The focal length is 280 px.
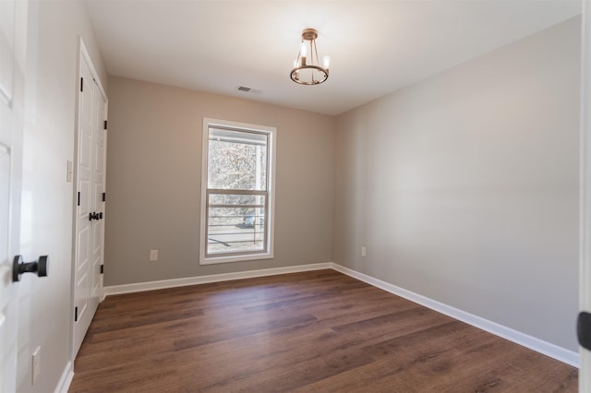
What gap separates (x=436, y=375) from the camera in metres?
1.94

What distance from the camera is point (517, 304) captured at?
241 centimetres

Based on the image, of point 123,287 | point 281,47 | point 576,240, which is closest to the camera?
point 576,240

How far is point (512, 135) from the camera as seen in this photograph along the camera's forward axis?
8.11ft

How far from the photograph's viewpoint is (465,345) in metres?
2.34

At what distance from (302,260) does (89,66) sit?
141 inches

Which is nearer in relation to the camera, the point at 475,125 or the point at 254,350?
the point at 254,350

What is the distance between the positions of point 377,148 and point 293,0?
2343 mm

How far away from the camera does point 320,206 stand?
4738 millimetres

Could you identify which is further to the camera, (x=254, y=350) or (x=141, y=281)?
(x=141, y=281)

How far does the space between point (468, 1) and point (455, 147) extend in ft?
4.40

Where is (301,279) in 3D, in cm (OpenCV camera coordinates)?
(9, 121, 410)

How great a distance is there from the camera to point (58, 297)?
63.8 inches

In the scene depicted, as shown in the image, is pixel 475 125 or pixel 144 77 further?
pixel 144 77

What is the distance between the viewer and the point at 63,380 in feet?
5.54

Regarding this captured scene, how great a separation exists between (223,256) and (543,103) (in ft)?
12.8

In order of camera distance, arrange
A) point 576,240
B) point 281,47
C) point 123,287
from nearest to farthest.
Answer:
1. point 576,240
2. point 281,47
3. point 123,287

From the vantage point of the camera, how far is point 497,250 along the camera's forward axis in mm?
2557

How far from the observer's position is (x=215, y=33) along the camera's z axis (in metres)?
2.48

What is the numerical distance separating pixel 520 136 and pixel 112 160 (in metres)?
4.21

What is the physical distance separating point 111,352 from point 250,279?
206cm

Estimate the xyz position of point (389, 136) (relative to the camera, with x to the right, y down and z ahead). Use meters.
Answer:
(1.25, -0.80, 3.74)

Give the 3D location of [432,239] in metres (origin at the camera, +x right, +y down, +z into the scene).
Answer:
(1.54, 0.48, 3.14)
